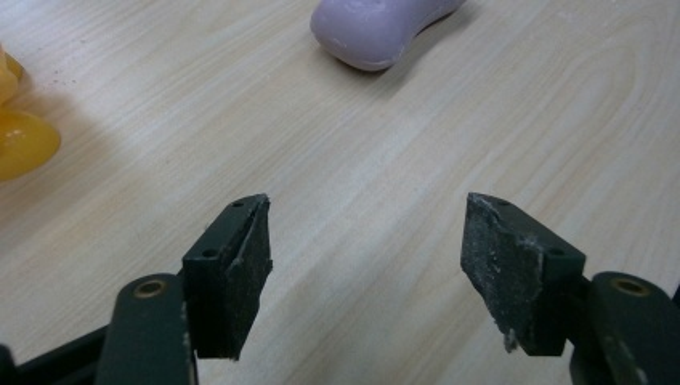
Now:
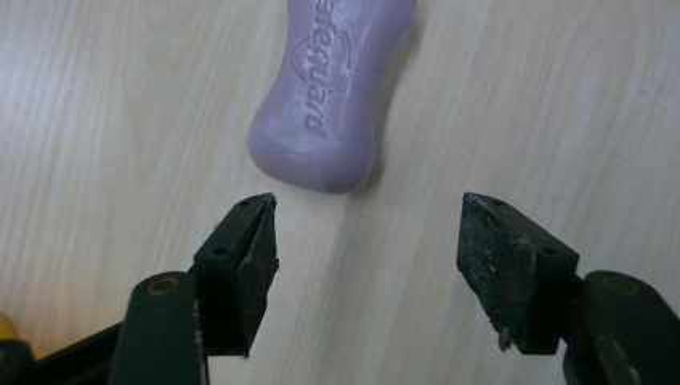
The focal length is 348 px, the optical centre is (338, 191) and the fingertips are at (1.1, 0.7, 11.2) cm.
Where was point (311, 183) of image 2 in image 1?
[355, 39]
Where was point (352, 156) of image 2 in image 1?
[392, 25]
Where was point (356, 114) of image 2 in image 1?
[407, 6]
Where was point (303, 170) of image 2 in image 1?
[352, 21]
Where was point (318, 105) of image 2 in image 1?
out of view
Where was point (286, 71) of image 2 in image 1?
out of view
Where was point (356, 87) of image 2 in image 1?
out of view
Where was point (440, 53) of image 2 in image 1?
[480, 36]
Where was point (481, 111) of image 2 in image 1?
[500, 77]
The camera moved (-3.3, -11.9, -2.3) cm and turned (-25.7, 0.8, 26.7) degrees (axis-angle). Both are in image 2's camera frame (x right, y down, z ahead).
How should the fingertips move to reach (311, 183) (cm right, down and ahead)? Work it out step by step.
Same point in image 1: (355, 39)
Lens distortion: small
Corrected for the turn = (355, 39) rotated by (25.7, -0.8, -26.7) degrees = (212, -191)
Shift in y = -191 - 183 = -374 px
Pixels from centre = -191 - 191 = -382 px
Depth = (focal length * move down - pixels from centre * move ahead) / shift = (348 * (-11.9) - (-382) * (-2.3)) / (-374) = (-4141.2 - 878.6) / (-374) = -5019.8 / (-374) = 13.4 cm
Right of the camera = (x - centre x) * depth / focal length = (311 - 338) * 13.4 / 348 = -1.0 cm
Down from the camera = (y - centre y) * depth / focal length = (183 - 191) * 13.4 / 348 = -0.3 cm
Offset = (right, down, depth) - fingertips = (-1.0, -0.3, 13.4) - (1.1, 0.7, 11.2) = (-2.1, -1.0, 2.2) cm
Between the fingers? no
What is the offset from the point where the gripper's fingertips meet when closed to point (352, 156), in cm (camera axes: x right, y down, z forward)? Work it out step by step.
Same point in image 1: (392, 25)
Lens distortion: small
Corrected for the turn = (392, 25) rotated by (25.7, -0.8, -26.7) degrees = (247, -245)
Shift in y = -245 - 156 = -401 px
Pixels from centre = -245 - 191 = -436 px
Depth = (focal length * move down - pixels from centre * move ahead) / shift = (348 * (-11.9) - (-436) * (-2.3)) / (-401) = (-4141.2 - 1002.8) / (-401) = -5144 / (-401) = 12.8 cm
Right of the camera = (x - centre x) * depth / focal length = (352 - 338) * 12.8 / 348 = 0.5 cm
Down from the camera = (y - centre y) * depth / focal length = (156 - 191) * 12.8 / 348 = -1.3 cm
Offset = (right, down, depth) - fingertips = (0.5, -1.3, 12.8) - (1.1, 0.7, 11.2) = (-0.6, -2.0, 1.6) cm
Between the fingers? no
